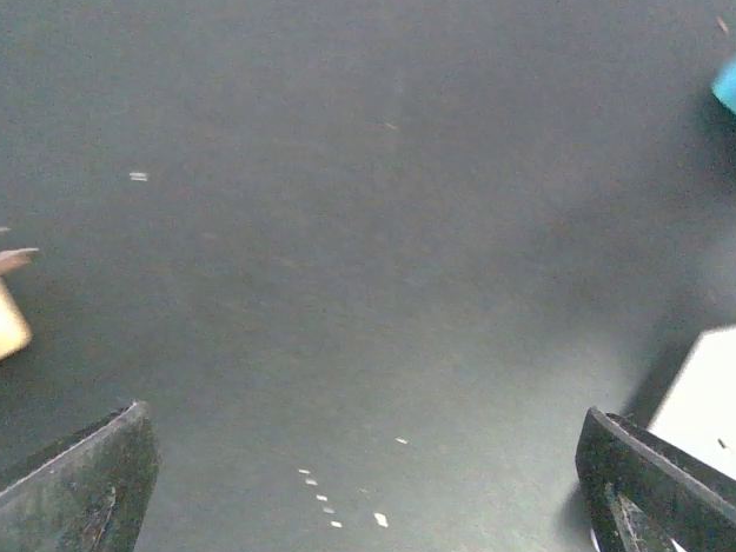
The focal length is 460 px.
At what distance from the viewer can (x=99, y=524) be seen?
0.264 ft

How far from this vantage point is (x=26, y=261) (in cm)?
20.7

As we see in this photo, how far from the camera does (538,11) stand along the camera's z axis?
0.362m

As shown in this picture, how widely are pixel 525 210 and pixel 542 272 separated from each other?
4.1 cm

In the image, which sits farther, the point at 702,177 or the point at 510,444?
the point at 702,177

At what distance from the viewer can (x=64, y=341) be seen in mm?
201

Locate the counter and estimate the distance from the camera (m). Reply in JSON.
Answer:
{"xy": [342, 228], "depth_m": 0.253}

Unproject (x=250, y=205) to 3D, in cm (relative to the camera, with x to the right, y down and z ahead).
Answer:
(-6.3, -3.8, 24.5)

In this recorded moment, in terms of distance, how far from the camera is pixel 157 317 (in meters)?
0.214

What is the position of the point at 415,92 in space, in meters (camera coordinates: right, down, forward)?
(0.030, -0.119, 0.300)

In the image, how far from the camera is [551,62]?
0.343 meters

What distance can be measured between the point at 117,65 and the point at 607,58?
0.350 meters

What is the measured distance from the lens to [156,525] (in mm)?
186

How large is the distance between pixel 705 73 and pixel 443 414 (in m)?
0.380

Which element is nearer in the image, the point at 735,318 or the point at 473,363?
the point at 473,363

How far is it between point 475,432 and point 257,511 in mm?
110

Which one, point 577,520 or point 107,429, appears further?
point 577,520

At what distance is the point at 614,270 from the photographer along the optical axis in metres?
0.291
